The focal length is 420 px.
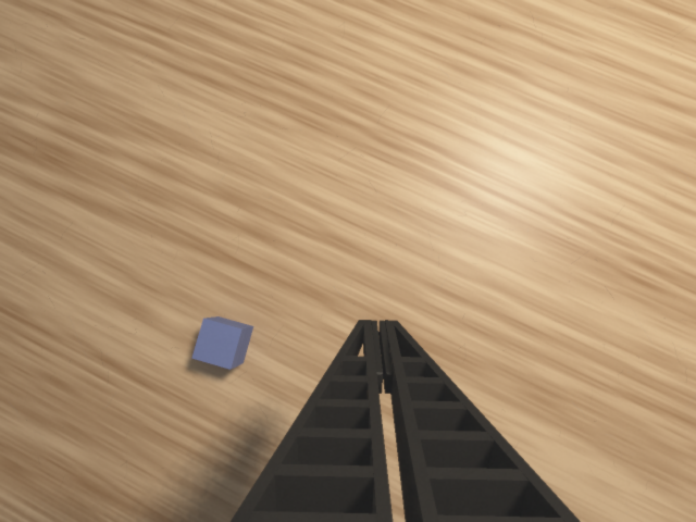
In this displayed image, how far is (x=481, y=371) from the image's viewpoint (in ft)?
0.943

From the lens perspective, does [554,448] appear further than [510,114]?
No

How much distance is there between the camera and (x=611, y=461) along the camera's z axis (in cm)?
27.7

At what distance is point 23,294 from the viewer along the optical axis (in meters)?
0.314

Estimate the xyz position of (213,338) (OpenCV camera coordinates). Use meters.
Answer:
(-0.087, 0.051, 0.274)

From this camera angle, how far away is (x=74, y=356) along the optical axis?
12.09 inches

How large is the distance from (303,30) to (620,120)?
23.7 centimetres

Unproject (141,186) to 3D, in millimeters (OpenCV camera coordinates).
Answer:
(-154, -56, 315)

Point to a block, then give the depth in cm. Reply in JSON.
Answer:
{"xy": [222, 342], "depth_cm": 27.4}

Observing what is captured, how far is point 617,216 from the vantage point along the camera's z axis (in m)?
0.290

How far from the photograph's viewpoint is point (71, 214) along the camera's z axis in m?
0.317

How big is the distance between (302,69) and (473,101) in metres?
0.128

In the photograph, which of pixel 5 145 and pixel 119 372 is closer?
pixel 119 372

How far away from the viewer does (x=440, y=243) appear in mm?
297

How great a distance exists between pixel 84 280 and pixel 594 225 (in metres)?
0.367

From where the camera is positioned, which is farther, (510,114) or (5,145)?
(5,145)

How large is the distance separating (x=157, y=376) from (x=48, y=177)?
17.3 cm

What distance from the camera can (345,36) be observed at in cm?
31.5
